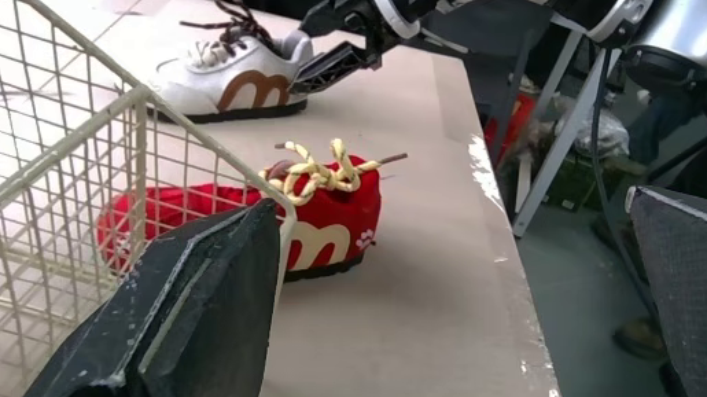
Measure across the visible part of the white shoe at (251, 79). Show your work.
Actual size ~ 9.9 cm
Opposite edges: (204, 41), (292, 113)
Apparent size = sqrt((292 - 204)**2 + (113 - 41)**2) = 114 px
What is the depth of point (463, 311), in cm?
35.4
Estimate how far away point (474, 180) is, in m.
0.490
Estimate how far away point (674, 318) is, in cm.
8.6
